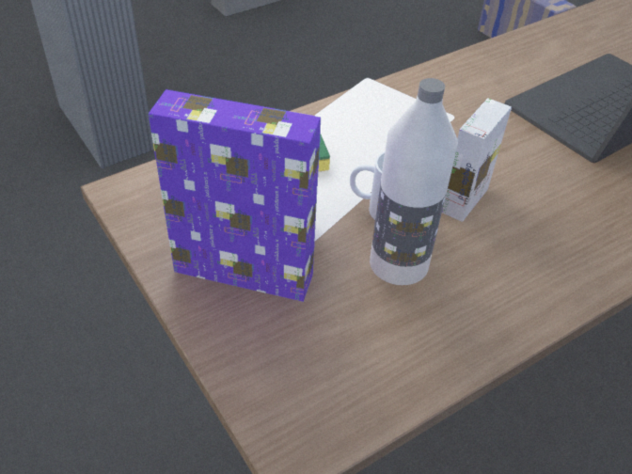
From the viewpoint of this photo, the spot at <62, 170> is 2309 mm away.
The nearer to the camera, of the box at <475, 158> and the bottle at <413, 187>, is the bottle.
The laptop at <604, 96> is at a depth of 1347 mm.
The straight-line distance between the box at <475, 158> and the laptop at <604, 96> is 483 mm.
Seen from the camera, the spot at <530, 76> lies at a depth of 1412 mm.
